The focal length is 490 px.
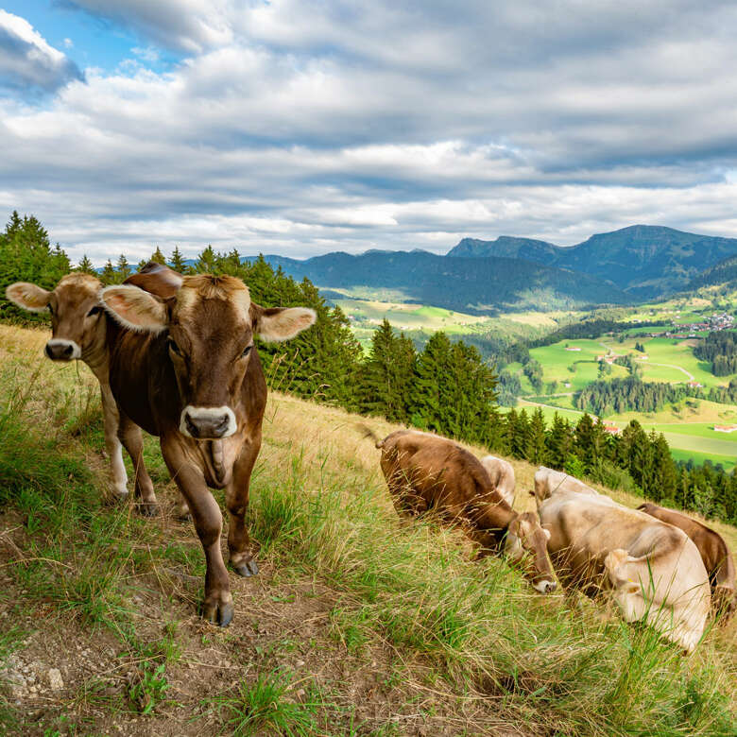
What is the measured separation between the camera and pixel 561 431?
194 feet

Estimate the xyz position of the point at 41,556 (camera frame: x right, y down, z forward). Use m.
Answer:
(-2.24, 1.28, 3.32)

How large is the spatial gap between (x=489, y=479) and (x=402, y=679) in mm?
4426

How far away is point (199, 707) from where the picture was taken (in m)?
2.62

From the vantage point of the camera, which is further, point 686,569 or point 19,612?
point 686,569

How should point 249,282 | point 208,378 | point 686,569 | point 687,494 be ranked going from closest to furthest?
1. point 208,378
2. point 686,569
3. point 249,282
4. point 687,494

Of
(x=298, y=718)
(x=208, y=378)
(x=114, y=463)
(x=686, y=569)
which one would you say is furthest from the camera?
(x=686, y=569)

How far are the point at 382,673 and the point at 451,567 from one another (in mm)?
1400

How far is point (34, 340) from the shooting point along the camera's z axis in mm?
13141

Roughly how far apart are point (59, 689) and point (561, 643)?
317cm

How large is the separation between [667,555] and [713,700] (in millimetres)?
3253

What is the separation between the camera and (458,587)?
402cm

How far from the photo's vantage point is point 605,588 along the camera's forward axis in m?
6.10

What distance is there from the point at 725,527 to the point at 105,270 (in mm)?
61682

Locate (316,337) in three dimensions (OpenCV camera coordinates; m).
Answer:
(-4.36, -2.56, 40.44)

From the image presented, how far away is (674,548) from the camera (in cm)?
620

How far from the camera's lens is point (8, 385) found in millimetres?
6832

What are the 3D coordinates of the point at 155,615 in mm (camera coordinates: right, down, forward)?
(-1385, 1606, 3158)

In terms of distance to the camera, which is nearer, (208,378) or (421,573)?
(208,378)

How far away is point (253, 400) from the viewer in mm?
3730

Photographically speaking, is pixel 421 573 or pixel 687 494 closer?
pixel 421 573

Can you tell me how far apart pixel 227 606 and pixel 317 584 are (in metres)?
0.80

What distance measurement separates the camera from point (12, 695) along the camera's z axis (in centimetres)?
242
